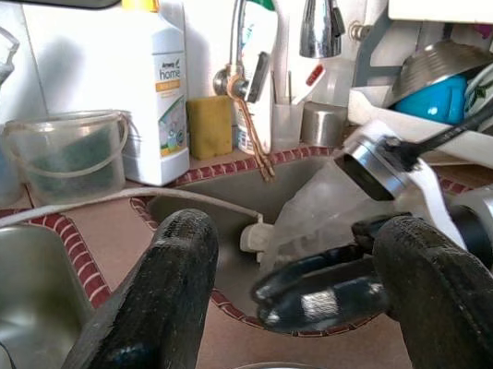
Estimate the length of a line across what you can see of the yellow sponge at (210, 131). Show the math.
Actual size ≈ 8.9 cm
Edge pixels: (208, 98), (213, 156)
Apparent size = √((213 - 208)² + (156 - 98)²) = 58 px
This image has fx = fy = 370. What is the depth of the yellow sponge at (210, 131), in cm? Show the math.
Distance = focal length · actual size / apparent size = 370 · 8.9 / 58 = 56.8 cm
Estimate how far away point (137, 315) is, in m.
0.06
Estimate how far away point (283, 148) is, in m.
0.65
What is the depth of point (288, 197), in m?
0.66
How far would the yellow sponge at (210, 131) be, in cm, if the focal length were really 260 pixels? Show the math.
Distance = focal length · actual size / apparent size = 260 · 8.9 / 58 = 39.9 cm
